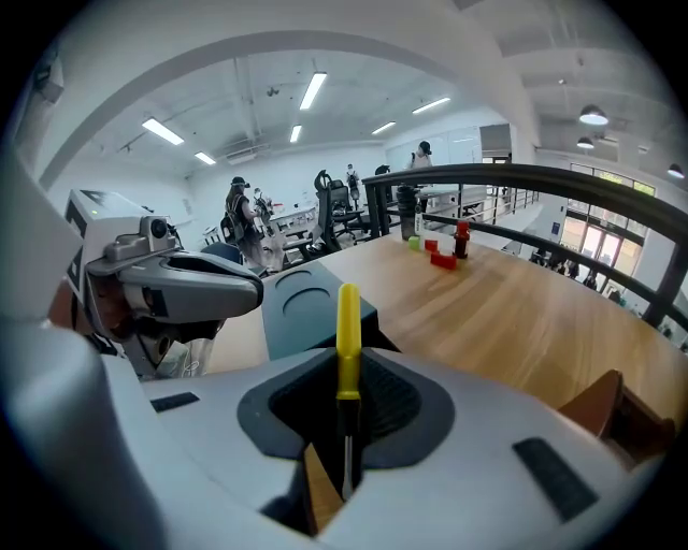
How far off is the screwdriver near column 348, row 322 from the surface at column 309, row 193?
232.7 inches
need distance the surface at column 393, row 174 to the surface at column 398, row 249
22.8 inches
What is the depth value of the screwdriver near column 348, row 322?
4.6 inches
Taking 9 inches as the threshold, is the surface at column 302, row 281 beyond it from the camera?
Yes
In three-dimensional space, how far apart are the surface at column 364, row 263 and the surface at column 357, row 255?
3.2 inches
Find the distance between the surface at column 266, row 303 and the camera.
10.8 inches
Compute the depth of the surface at column 309, row 193 in camera coordinates.
205.3 inches
